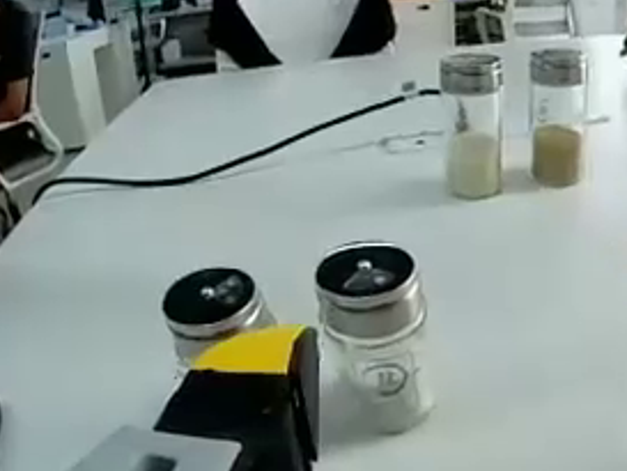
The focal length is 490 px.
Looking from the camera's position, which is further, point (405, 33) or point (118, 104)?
point (118, 104)

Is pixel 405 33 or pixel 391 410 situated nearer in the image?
pixel 391 410

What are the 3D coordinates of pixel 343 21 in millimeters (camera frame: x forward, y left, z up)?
(1143, -57, 534)

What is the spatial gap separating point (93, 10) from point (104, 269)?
550.2cm

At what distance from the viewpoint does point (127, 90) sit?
12.743ft

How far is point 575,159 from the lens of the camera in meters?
0.398

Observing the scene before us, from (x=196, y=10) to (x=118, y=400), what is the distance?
202.34 inches

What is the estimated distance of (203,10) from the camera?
469.9 centimetres

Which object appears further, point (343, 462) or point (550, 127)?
point (550, 127)

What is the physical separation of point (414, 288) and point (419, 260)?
163mm

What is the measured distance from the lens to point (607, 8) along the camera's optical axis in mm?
1420

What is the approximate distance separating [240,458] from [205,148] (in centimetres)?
59.9

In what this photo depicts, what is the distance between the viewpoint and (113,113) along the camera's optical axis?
3.668 m

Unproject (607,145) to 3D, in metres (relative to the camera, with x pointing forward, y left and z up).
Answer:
(0.468, -0.332, 0.094)

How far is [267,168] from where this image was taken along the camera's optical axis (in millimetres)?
552

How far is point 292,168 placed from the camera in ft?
1.788

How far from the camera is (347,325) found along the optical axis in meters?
0.196

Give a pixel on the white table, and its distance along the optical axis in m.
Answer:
(543, 260), 0.324 m
